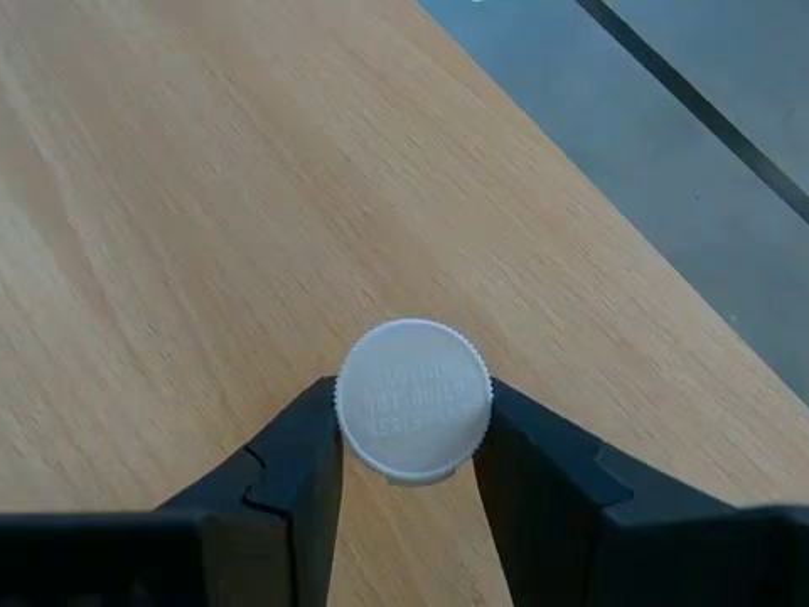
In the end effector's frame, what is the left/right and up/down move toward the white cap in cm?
0.2 cm left and 1.2 cm up to line up with the white cap.

